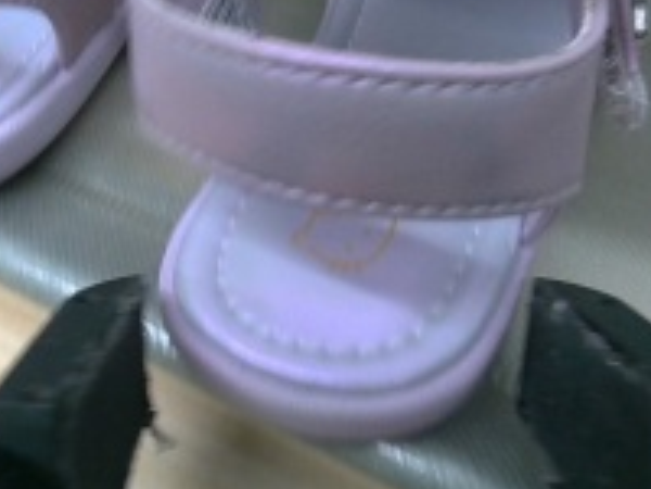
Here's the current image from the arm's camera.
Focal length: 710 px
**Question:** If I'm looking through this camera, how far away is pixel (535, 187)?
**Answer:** about 7.7 cm

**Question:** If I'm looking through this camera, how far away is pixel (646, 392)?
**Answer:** about 6.8 cm

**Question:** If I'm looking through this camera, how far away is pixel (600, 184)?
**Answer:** about 14.1 cm

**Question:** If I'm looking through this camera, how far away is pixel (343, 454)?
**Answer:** about 11.2 cm

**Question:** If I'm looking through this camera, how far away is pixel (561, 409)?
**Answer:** about 8.3 cm

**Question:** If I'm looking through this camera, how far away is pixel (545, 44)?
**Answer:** about 15.8 cm

